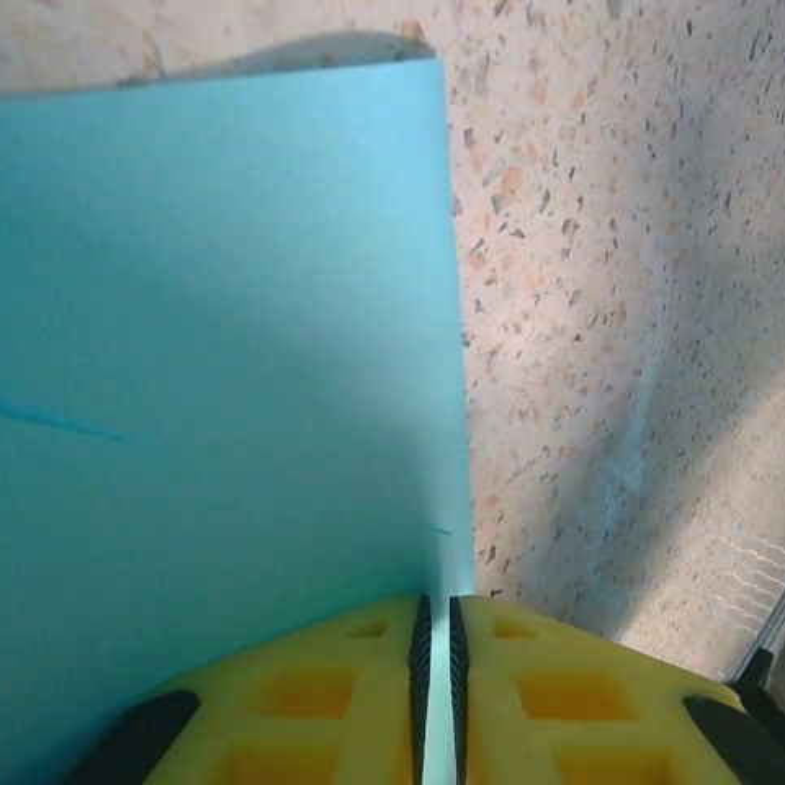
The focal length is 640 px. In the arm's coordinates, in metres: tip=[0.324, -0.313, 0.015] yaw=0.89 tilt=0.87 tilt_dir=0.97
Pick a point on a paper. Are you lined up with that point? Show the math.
Paper: pixel (188, 417)
Where the gripper would land if it went straight down: (415, 610)
Gap right in the picture ≈ -0.029 m
Gap up in the picture ≈ 0.042 m
Picture right, in the arm's axes = (cos(yaw), sin(yaw)) = (cos(0.89), sin(0.89)) = (0.629, 0.777)
Picture up, in the arm's axes = (-sin(yaw), cos(yaw)) = (-0.777, 0.629)
Move = gap right × picture right + gap up × picture up = -0.029 × (0.629, 0.777) + 0.042 × (-0.777, 0.629) = (-0.051, 0.004) m
Target = tip + move = (0.324, -0.313) + (-0.051, 0.004) = (0.273, -0.309) m
Length of the move = √((-0.051)² + 0.004²) = 0.051 m
Lined up (within 0.02 m)? 0.051 ≥ 0.02, so no
